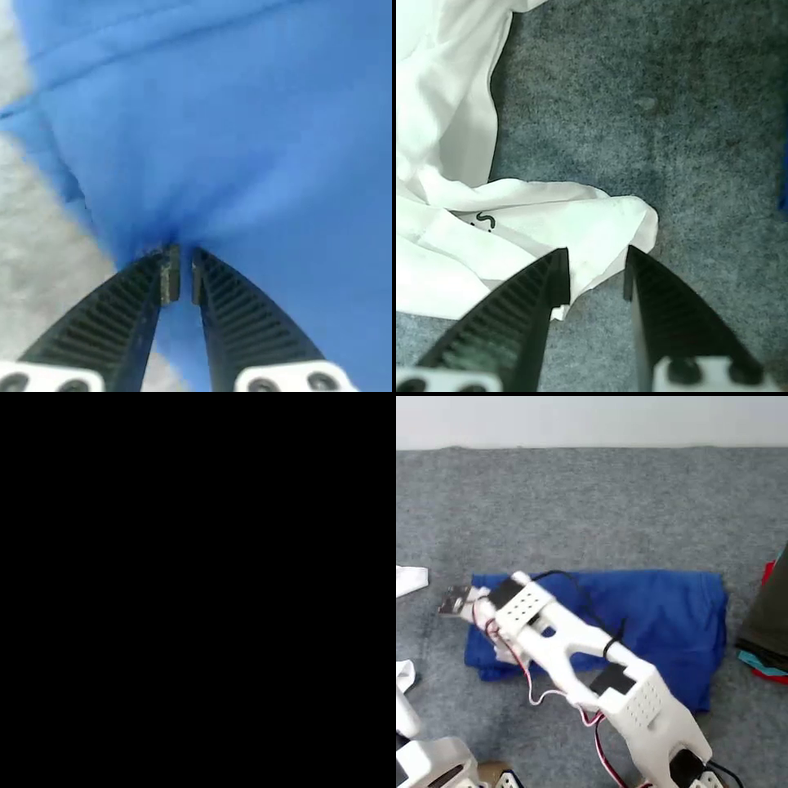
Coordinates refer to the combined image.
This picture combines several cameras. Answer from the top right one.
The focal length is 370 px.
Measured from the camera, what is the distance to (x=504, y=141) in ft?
0.67

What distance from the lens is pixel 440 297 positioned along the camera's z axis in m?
0.17

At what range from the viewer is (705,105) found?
0.622ft

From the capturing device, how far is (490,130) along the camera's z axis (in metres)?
0.20

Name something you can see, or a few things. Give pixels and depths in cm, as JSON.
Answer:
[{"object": "crumpled white shirt", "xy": [412, 163], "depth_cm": 16.7}]

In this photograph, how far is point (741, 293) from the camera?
0.22 metres

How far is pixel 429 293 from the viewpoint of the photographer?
0.16 meters

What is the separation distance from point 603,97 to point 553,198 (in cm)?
5.9

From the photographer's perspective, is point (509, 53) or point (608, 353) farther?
point (608, 353)

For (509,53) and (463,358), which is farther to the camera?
(509,53)

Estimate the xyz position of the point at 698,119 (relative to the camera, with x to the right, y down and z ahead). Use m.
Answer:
(0.055, -0.040, 0.192)

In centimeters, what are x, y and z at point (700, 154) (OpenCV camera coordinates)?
(5.8, -2.2, 19.7)

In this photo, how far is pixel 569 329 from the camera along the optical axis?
0.767 feet

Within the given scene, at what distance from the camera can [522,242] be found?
0.646 feet

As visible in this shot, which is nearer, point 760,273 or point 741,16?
point 741,16

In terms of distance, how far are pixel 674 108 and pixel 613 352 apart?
6.09 inches

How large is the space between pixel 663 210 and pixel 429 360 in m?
0.15

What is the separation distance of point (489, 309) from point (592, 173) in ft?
0.39
